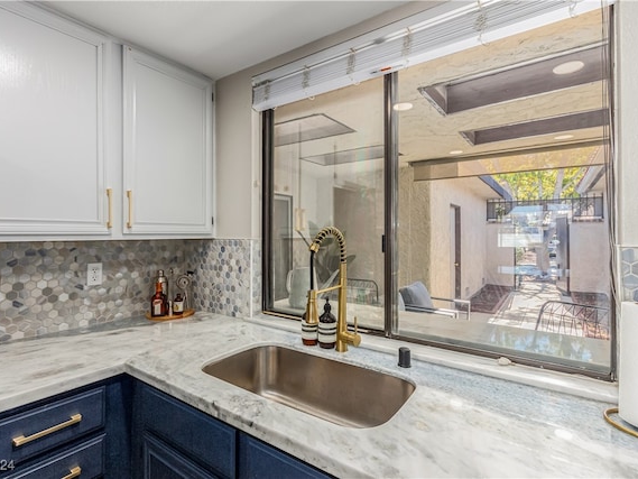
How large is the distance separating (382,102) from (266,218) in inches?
34.2

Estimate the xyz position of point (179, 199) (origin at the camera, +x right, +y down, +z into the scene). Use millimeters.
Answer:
(-759, -220, 1767)

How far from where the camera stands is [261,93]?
1752 mm

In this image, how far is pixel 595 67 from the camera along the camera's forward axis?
44.8 inches

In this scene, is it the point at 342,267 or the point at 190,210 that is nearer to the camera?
the point at 342,267

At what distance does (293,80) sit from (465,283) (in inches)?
49.6

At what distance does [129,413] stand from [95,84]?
139 cm

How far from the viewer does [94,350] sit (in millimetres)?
1342

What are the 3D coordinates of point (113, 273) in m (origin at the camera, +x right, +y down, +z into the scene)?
(-1.15, 0.19, 1.80)

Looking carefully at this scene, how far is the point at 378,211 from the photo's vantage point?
154 cm

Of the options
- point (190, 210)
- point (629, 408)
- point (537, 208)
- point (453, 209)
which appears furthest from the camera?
point (190, 210)

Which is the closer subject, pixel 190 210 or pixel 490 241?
pixel 490 241

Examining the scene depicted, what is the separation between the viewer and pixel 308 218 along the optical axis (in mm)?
1802

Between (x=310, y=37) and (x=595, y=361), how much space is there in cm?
171

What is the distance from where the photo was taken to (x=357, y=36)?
1443mm

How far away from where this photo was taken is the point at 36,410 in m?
1.02

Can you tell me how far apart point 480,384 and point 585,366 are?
35 cm

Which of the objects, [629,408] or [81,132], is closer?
[629,408]

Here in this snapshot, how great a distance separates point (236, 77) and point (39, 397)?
68.1 inches

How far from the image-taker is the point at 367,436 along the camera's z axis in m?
0.80

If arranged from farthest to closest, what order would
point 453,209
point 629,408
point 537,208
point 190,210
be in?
point 190,210 > point 453,209 > point 537,208 > point 629,408

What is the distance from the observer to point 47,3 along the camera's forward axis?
1275 millimetres

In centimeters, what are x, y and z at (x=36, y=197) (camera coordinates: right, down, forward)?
(-110, -16, 125)
